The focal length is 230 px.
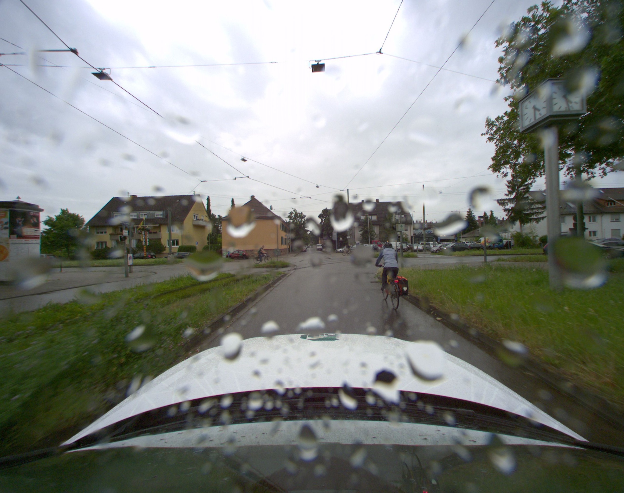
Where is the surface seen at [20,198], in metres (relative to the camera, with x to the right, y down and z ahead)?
(-15.42, -2.40, 12.17)

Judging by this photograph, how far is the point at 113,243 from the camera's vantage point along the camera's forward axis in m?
45.2

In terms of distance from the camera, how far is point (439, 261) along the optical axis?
20.1 m

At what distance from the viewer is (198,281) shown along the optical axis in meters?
10.3

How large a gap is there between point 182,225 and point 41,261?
113 ft

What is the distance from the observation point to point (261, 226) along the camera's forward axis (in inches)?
1632

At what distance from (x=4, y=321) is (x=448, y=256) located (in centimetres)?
2887

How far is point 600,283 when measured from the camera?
16.8 ft

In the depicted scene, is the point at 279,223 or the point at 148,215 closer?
the point at 279,223

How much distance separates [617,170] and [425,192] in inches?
1054

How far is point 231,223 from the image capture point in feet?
135

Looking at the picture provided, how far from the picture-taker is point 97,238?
4545 cm

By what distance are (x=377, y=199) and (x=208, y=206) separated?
5177cm

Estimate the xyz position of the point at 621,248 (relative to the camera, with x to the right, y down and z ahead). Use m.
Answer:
(21.19, 0.22, 16.23)

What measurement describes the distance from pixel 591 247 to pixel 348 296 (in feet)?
71.7

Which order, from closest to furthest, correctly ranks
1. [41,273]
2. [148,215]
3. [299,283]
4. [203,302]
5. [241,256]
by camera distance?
[203,302] < [299,283] < [41,273] < [241,256] < [148,215]

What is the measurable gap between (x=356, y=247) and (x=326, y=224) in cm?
1872

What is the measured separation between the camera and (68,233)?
1551 inches

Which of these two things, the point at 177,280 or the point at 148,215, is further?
the point at 148,215

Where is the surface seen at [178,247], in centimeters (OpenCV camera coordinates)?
(-2660, 39, 4514)

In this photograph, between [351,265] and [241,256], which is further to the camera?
[241,256]

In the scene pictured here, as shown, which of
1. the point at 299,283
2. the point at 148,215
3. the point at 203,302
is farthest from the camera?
the point at 148,215

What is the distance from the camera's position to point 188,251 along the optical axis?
41580mm
